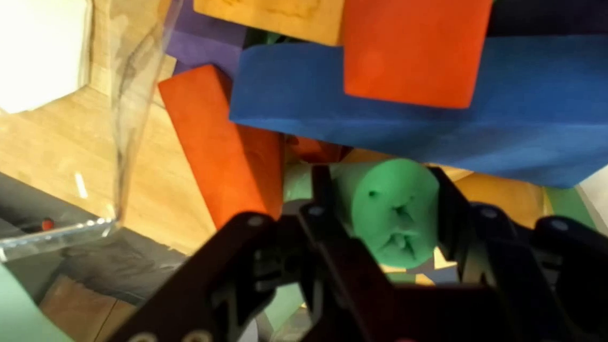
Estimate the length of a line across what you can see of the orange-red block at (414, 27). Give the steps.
True size ≈ 3.6 cm
Opposite edges: (343, 21), (485, 33)
Size in the image = √((485 − 343)² + (33 − 21)²) = 143 px
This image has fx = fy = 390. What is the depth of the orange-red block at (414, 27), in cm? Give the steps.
Distance = focal length × true size / size in the image = 390 × 3.6 / 143 = 9.8 cm
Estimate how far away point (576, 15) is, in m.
0.14
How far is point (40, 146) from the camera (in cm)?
39.8
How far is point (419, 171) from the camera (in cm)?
14.4
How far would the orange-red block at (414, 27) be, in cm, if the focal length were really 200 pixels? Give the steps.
Distance = focal length × true size / size in the image = 200 × 3.6 / 143 = 5.0 cm
